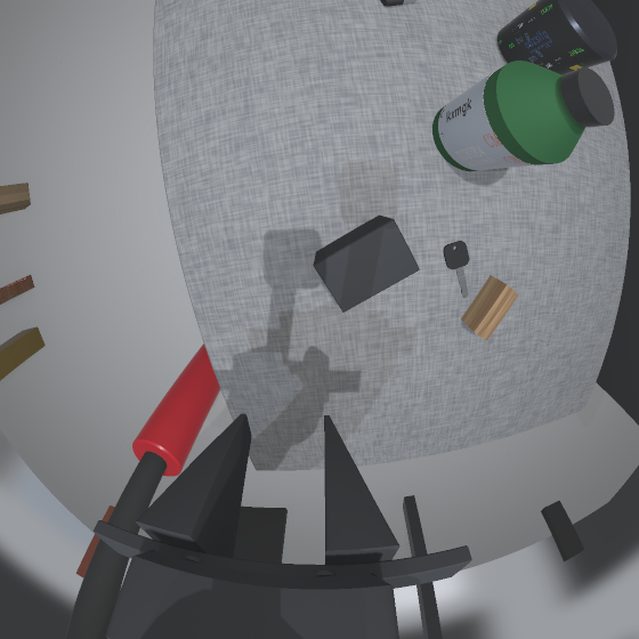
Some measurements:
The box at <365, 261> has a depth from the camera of 0.191 meters.
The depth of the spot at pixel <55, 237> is 0.893 meters.
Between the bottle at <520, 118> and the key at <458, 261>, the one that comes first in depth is the bottle.
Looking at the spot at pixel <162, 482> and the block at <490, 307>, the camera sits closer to the block at <490, 307>.
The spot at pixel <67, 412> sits 1.366 meters from the camera.
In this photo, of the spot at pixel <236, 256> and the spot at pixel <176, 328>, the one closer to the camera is the spot at pixel <236, 256>.
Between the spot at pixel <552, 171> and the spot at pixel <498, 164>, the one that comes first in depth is the spot at pixel <498, 164>.
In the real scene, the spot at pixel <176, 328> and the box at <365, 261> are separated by 1.070 meters, point to point.
